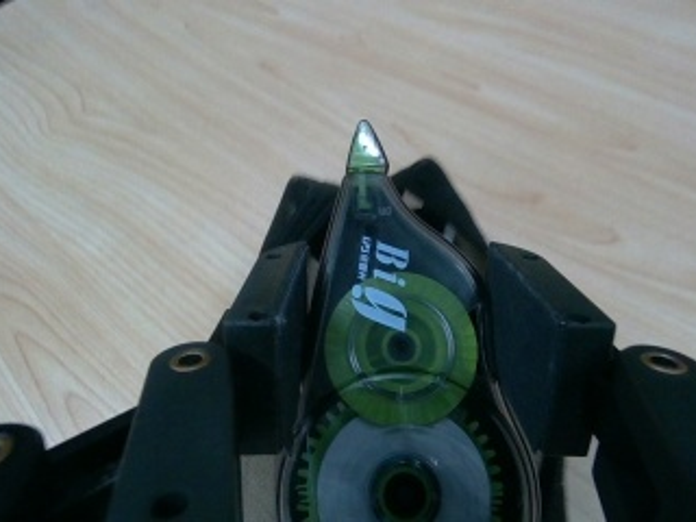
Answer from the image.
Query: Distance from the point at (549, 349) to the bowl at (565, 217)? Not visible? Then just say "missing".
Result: missing
Query: What distance is the correction tape dispenser at (390, 359) from the camera at? Not visible? Then just say "missing".
Result: Roughly 0.077 m
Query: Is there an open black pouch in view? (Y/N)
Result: N
